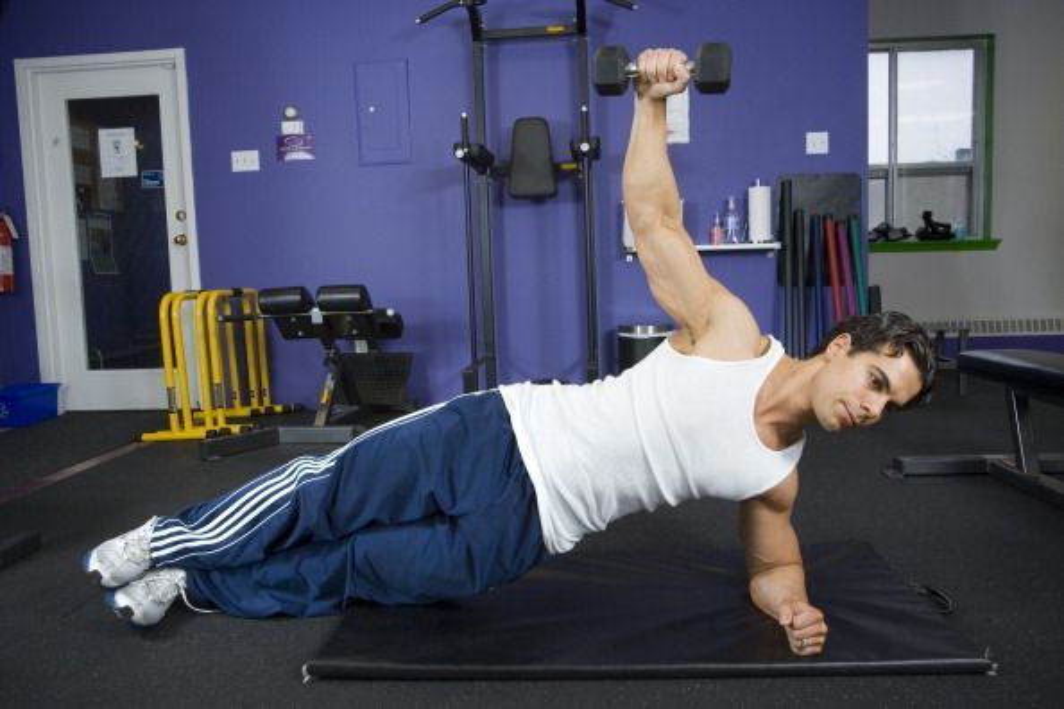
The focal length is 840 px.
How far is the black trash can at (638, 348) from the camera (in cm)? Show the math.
Edges: (615, 332), (670, 332)
Actual span ~ 26.9 cm
Span in the image = 670 - 615 = 55 px
Distance from the camera = focal length * actual span / span in the image = 840 * 26.9 / 55 = 410.8 cm
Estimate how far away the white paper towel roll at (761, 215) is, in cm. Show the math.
Edges: (758, 178), (760, 243)
Actual span ~ 31.5 cm
Span in the image = sqrt((760 - 758)**2 + (243 - 178)**2) = 65 px
Distance from the camera = focal length * actual span / span in the image = 840 * 31.5 / 65 = 407.1 cm
